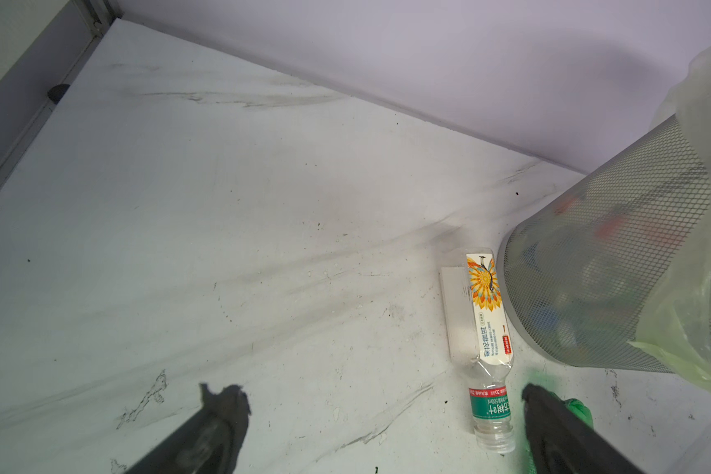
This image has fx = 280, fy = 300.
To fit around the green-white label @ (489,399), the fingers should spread 4 cm.
